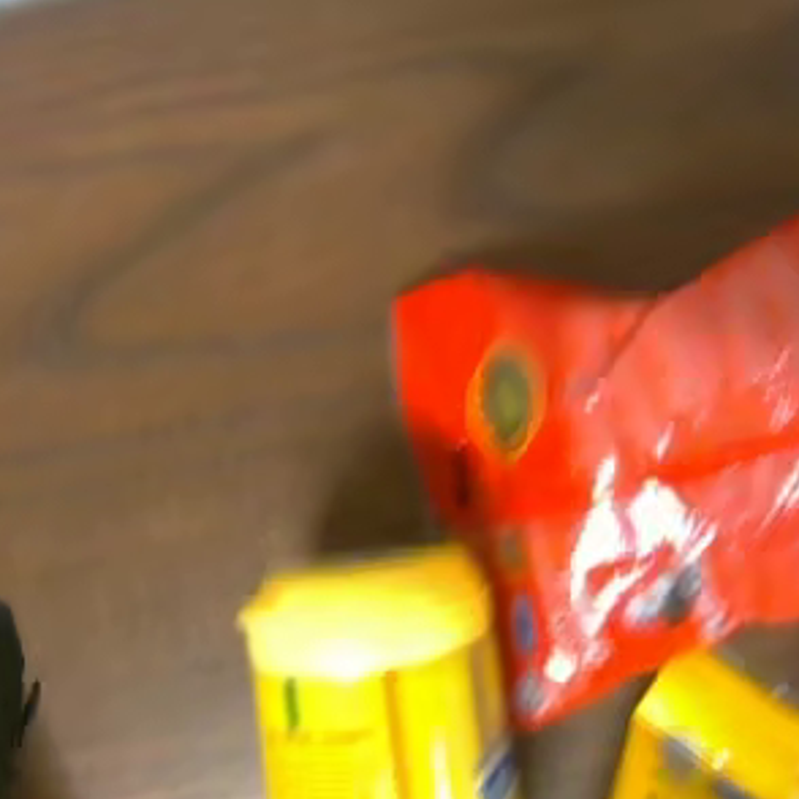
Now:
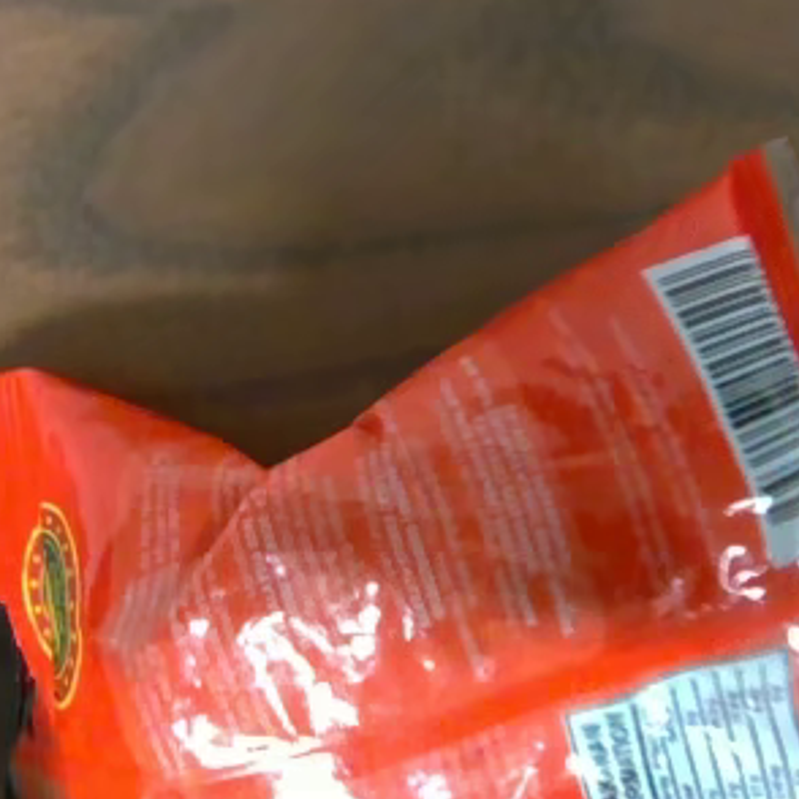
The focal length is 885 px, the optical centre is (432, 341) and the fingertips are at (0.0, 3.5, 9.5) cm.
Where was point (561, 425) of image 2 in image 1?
out of view
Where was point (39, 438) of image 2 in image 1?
[482, 308]
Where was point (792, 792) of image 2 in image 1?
out of view
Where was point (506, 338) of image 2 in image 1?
[782, 238]
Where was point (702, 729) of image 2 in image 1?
out of view
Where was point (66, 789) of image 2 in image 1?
[522, 500]
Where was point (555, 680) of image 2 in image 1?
out of view
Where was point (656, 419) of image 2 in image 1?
out of view
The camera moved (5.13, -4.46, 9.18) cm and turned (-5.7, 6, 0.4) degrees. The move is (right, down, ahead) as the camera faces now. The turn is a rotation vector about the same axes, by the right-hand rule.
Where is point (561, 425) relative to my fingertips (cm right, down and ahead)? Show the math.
In image 1: out of view, so can't triangulate
Depth by eye ≈ 11.7 cm
Right of the camera = (x − centre x) × depth / focal length = (561 − 432) × 11.7 / 885 = 1.7 cm
Down from the camera = (y − centre y) × depth / focal length = (425 − 341) × 11.7 / 885 = 1.1 cm
From the fingertips = (right, down, depth) − fingertips = (1.7, 1.1, 11.7) − (0.0, 3.5, 9.5) = (1.7, -2.4, 2.2) cm
Is that point where the fingertips would close? no
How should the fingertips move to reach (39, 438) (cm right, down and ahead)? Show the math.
In image 1: (482, 308)
Lens distortion: small
With the camera's turn undone = (482, 308) rotated by (5.7, -6, -0.4) degrees = (389, 219)
Disparity in x = 389 − 39 = 350 px
Pixels from centre = 389 − 432 = -43 px
Depth = (focal length × move right − pixels from centre × move ahead) / disparity = (885 × 5.13 − (-43) × 9.18) / 350 = (4540.05 − (-394.74)) / 350 = 4934.79 / 350 = 14.1 cm
Right of the camera = (x − centre x) × depth / focal length = (39 − 432) × 14.1 / 885 = -6.3 cm
Down from the camera = (y − centre y) × depth / focal length = (438 − 341) × 14.1 / 885 = 1.5 cm
From the fingertips = (right, down, depth) − fingertips = (-6.3, 1.5, 14.1) − (0.0, 3.5, 9.5) = (-6.3, -2.0, 4.6) cm
Is that point where the fingertips would close? no
